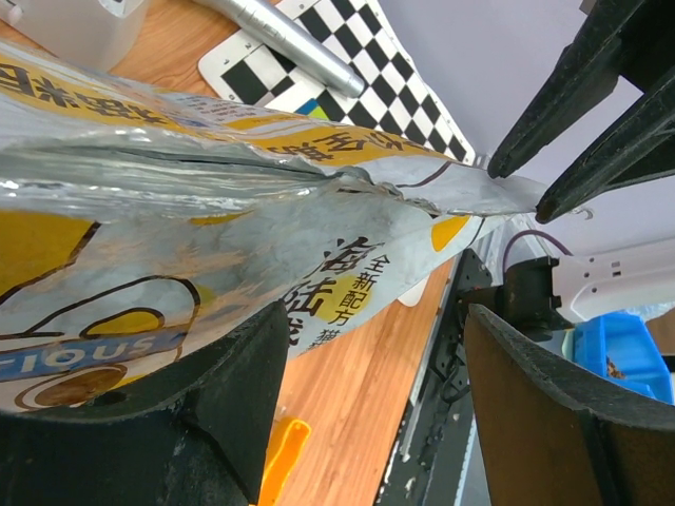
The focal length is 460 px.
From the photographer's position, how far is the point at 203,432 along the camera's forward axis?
0.08m

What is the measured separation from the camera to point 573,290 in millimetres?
457

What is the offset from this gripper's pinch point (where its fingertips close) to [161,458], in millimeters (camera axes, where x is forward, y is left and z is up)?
(-86, 36, -9)

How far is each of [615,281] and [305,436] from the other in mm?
331

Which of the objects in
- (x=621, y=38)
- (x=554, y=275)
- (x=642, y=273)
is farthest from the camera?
(x=554, y=275)

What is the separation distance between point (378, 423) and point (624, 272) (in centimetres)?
28.9

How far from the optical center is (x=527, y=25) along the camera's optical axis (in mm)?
593

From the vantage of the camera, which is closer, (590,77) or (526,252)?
(590,77)

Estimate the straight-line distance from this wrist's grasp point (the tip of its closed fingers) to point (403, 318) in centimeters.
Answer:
38.0

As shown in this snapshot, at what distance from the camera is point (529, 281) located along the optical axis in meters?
0.50

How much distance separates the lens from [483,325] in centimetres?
11.9

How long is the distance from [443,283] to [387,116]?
0.23m

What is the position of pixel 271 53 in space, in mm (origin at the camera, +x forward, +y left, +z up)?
(472, 66, 203)

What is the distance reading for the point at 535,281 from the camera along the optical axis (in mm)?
493

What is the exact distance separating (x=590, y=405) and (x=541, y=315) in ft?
1.48

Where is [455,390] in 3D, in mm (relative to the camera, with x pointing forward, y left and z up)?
(546, -145, -169)

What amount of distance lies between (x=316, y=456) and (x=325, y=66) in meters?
0.39

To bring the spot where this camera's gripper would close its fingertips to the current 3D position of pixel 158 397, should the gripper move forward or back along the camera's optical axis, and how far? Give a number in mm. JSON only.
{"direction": "back", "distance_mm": 72}

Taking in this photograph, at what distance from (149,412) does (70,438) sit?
19 mm

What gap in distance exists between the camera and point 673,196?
667 mm

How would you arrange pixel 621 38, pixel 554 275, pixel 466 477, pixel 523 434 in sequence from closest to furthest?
pixel 523 434 → pixel 621 38 → pixel 554 275 → pixel 466 477

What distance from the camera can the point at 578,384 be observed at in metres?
0.08

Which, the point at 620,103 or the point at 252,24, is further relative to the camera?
the point at 620,103

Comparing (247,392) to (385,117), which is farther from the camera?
(385,117)

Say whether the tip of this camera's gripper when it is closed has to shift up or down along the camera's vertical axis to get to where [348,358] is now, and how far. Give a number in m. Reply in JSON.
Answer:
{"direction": "down", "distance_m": 0.086}

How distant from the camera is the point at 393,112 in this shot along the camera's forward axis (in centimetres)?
59.9

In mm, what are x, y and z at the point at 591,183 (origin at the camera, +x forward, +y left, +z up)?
(122, -71, 19)
